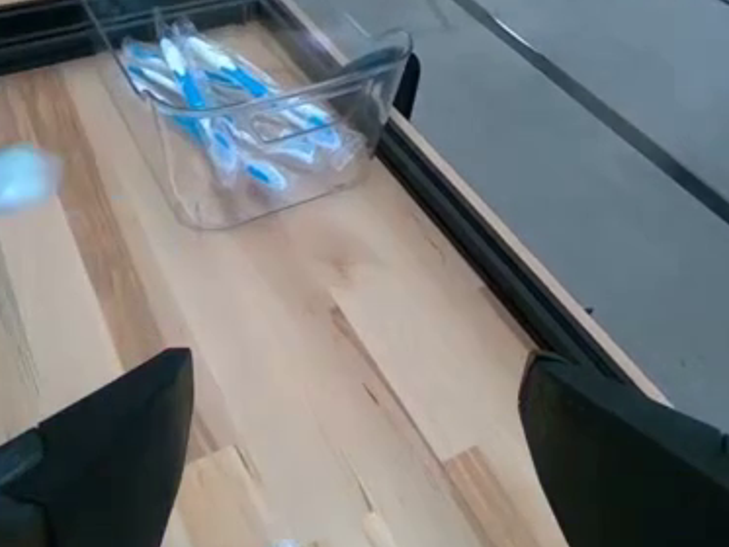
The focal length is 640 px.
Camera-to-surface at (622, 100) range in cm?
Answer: Roughly 209 centimetres
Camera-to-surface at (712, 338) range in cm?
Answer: Roughly 151 centimetres
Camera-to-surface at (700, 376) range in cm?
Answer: Roughly 144 centimetres
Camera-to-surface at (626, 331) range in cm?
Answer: Roughly 149 centimetres
